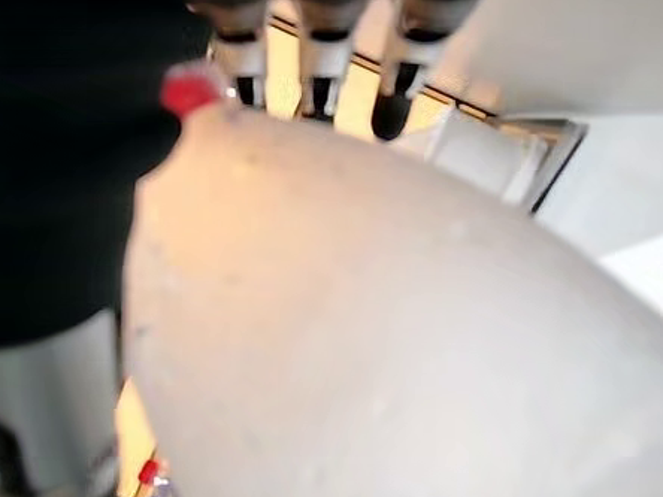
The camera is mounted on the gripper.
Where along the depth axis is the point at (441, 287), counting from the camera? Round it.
4 inches or so.
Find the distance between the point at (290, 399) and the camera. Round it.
Approximately 3 inches.
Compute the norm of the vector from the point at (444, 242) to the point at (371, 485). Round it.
Looks like 2 inches.
